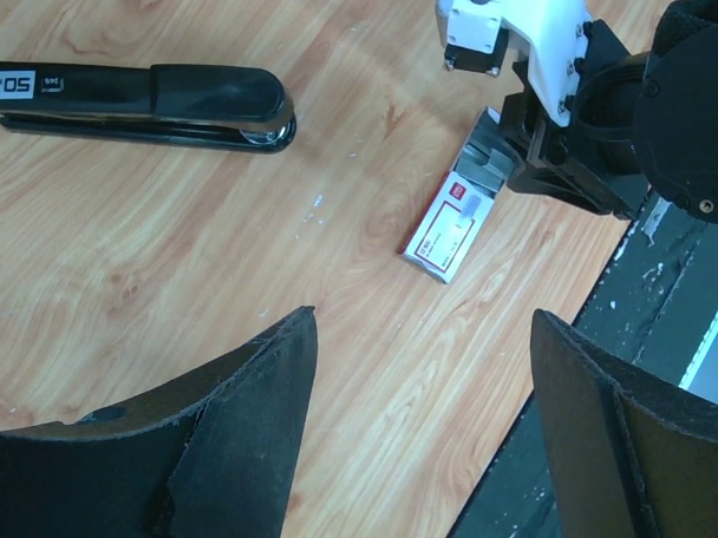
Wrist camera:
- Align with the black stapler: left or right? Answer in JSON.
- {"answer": "left"}
